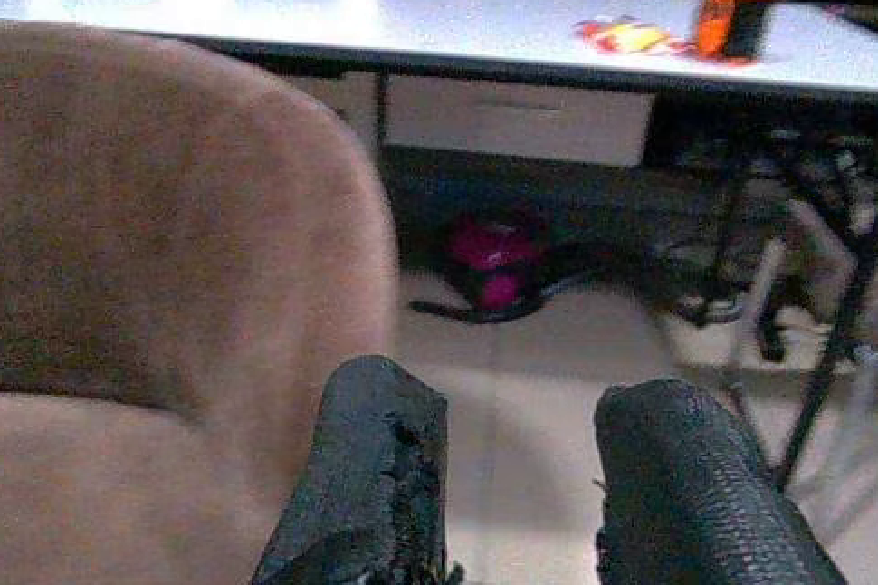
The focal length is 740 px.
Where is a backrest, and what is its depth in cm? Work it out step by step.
Pixel: (131, 220)
Endpoints: (106, 396), (159, 40)
Span in pixels = sqrt((159 - 106)**2 + (396 - 40)**2) = 360 px
True span ~ 38.2 cm
Depth = focal length * true span / span in pixels = 740 * 38.2 / 360 = 78.5 cm
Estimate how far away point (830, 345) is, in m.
1.036
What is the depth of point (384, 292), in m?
0.570
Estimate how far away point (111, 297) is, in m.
0.745
